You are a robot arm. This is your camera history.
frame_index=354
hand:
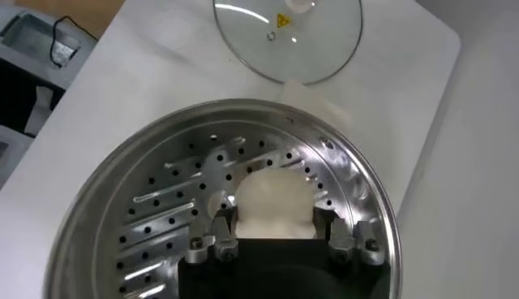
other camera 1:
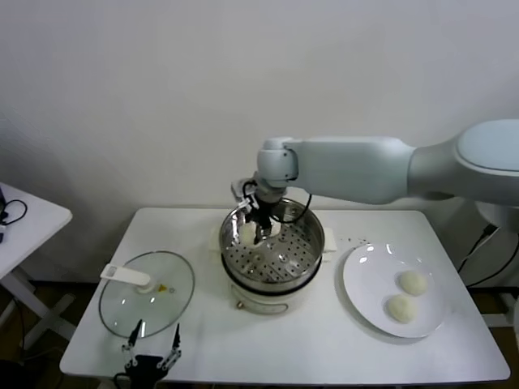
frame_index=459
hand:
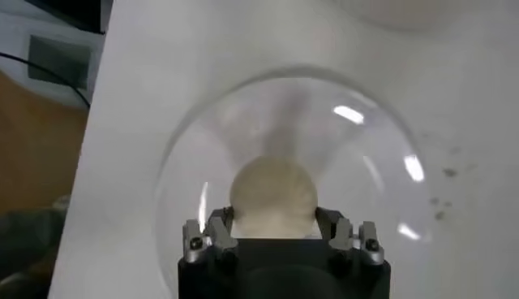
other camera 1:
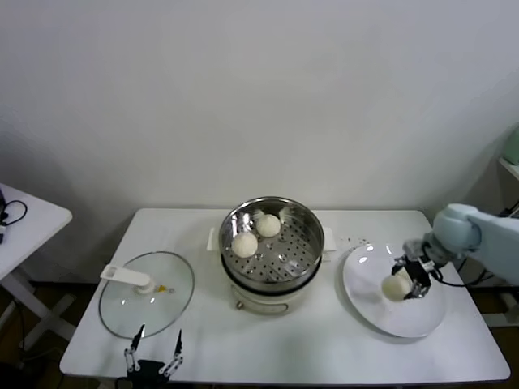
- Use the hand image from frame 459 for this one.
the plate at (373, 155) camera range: 314 mm
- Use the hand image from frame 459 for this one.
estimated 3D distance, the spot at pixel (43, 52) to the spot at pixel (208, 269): 927 mm
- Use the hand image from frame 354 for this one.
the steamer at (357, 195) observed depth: 284 mm
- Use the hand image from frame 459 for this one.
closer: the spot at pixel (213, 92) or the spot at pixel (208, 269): the spot at pixel (208, 269)
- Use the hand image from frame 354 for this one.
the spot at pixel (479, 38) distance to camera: 573 mm
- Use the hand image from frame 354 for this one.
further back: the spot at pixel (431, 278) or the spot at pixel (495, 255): the spot at pixel (431, 278)
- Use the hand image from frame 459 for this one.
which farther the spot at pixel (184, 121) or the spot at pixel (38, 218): the spot at pixel (38, 218)
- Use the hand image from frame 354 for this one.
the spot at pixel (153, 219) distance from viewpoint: 272 mm
